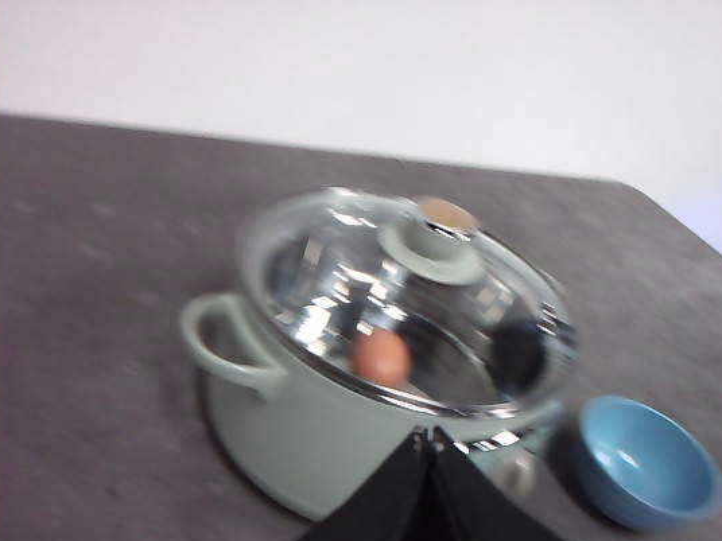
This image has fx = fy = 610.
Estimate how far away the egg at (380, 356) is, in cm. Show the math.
Real span ≈ 4.6 cm
Edges: (350, 349), (411, 364)
Span in pixels = sqrt((411 - 350)^2 + (364 - 349)^2) = 63 px
Distance = focal length * real span / span in pixels = 610 * 4.6 / 63 = 44.5 cm
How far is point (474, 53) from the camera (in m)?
0.896
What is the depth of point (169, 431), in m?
0.425
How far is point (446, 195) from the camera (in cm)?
89.4
